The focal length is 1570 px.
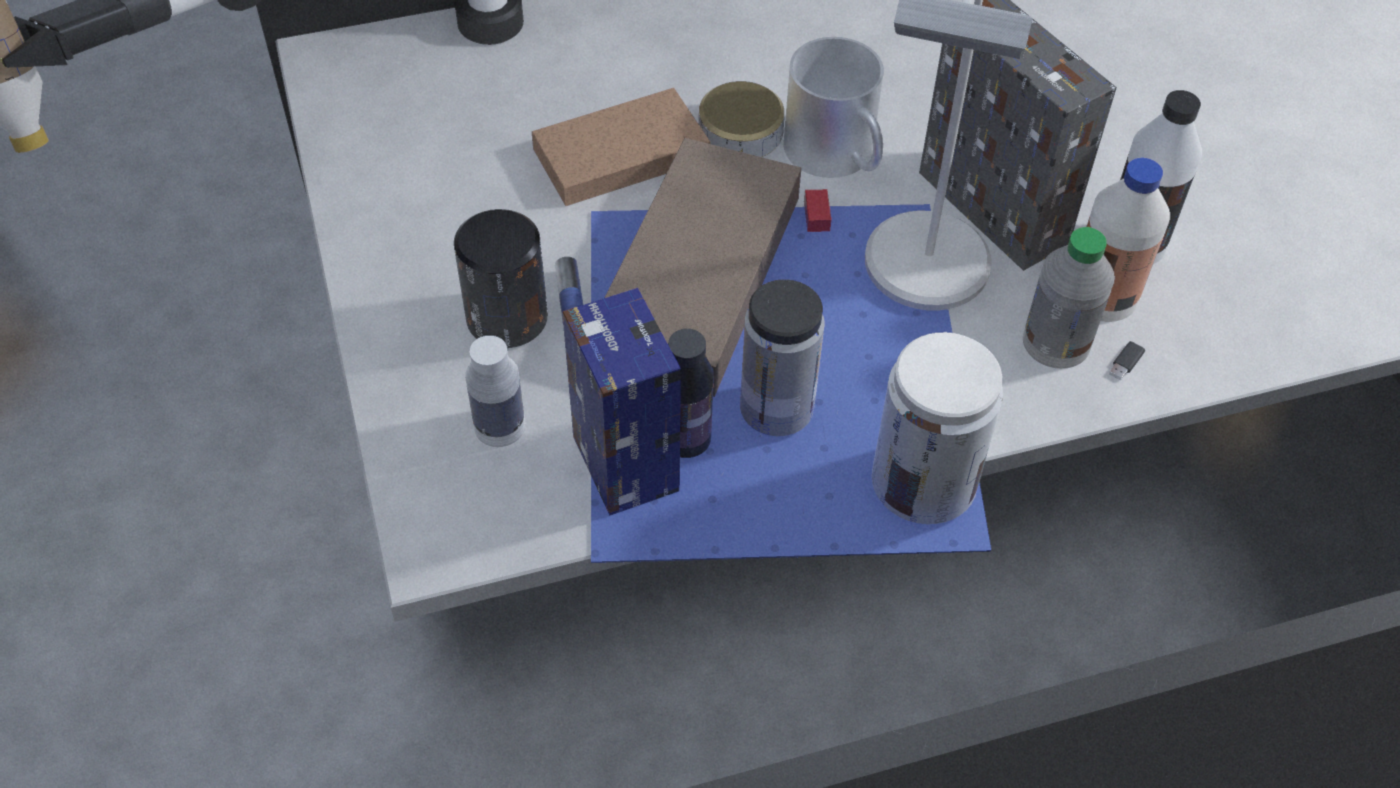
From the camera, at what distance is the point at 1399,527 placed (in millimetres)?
2222

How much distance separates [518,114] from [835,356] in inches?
17.11

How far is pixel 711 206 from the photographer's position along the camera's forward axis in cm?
144.9

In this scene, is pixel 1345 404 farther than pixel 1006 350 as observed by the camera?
Yes

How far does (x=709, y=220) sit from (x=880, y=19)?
39.0cm

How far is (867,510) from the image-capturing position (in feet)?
4.28

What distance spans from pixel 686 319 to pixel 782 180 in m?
0.19

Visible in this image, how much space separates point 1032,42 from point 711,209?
32.1cm

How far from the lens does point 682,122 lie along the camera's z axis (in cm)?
154.5

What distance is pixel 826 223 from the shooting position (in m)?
1.48

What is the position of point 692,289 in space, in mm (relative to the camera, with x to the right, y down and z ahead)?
(-7, -93, 1389)

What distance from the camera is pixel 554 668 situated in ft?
6.79

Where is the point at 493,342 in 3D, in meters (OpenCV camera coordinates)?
(-0.168, -0.042, 1.274)

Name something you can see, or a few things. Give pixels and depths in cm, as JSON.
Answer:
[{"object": "bottle", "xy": [693, 391], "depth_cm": 126.1}, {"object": "can", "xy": [743, 117], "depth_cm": 153.8}]

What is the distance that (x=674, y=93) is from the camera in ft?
5.15

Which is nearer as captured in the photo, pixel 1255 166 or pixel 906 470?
pixel 906 470

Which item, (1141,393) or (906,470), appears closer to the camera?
(906,470)

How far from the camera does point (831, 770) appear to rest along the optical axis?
830 millimetres
